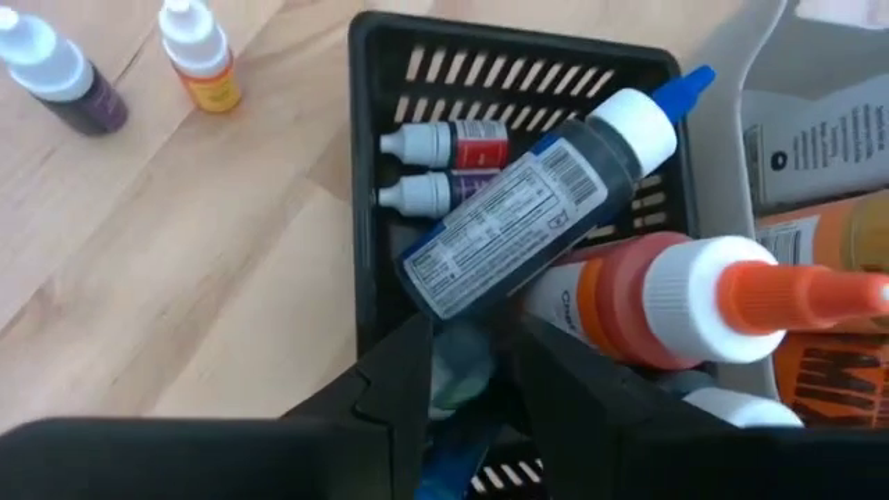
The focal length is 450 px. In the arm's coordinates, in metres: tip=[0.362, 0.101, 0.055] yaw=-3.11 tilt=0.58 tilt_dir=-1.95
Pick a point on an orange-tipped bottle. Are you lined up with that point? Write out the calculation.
Orange-tipped bottle: at (674, 300)
Where the gripper would land: (451, 329)
Error right in the picture ≈ 0.031 m
Error up in the picture ≈ 0.006 m
Picture right, in the arm's axes = (cos(yaw), sin(yaw)) = (cos(-3.11), sin(-3.11)) = (-1.000, -0.032)
Picture up, in the arm's axes = (-sin(yaw), cos(yaw)) = (0.032, -1.000)
Move = error right × picture right + error up × picture up = 0.031 × (-1.000, -0.032) + 0.006 × (0.032, -1.000) = (-0.031, -0.007) m
Target = tip + move = (0.362, 0.101) + (-0.031, -0.007) = (0.331, 0.094) m
Distance to move = √((-0.031)² + (-0.007)²) = 0.032 m
Lined up (within 0.02 m)? 0.032 ≥ 0.02, so no
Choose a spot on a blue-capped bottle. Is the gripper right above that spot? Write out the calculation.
Blue-capped bottle: at (563, 189)
Where the gripper would land: (451, 329)
Error right in the picture ≈ 0.029 m
Error up in the picture ≈ 0.041 m
Picture right, in the arm's axes = (cos(yaw), sin(yaw)) = (cos(-3.11), sin(-3.11)) = (-1.000, -0.032)
Picture up, in the arm's axes = (-sin(yaw), cos(yaw)) = (0.032, -1.000)
Move = error right × picture right + error up × picture up = 0.029 × (-1.000, -0.032) + 0.041 × (0.032, -1.000) = (-0.028, -0.042) m
Target = tip + move = (0.362, 0.101) + (-0.028, -0.042) = (0.334, 0.059) m
Distance to move = √((-0.028)² + (-0.042)²) = 0.050 m
Lined up (within 0.02 m)? 0.050 ≥ 0.02, so no
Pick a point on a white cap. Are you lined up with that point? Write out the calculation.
White cap: at (50, 68)
Where the gripper would land: (451, 329)
Error right in the picture ≈ -0.112 m
Error up in the picture ≈ 0.069 m
Picture right, in the arm's axes = (cos(yaw), sin(yaw)) = (cos(-3.11), sin(-3.11)) = (-1.000, -0.032)
Picture up, in the arm's axes = (-sin(yaw), cos(yaw)) = (0.032, -1.000)
Move = error right × picture right + error up × picture up = -0.112 × (-1.000, -0.032) + 0.069 × (0.032, -1.000) = (0.114, -0.065) m
Target = tip + move = (0.362, 0.101) + (0.114, -0.065) = (0.476, 0.036) m
Distance to move = √(0.114² + (-0.065)²) = 0.131 m
Lined up (within 0.02 m)? 0.131 ≥ 0.02, so no
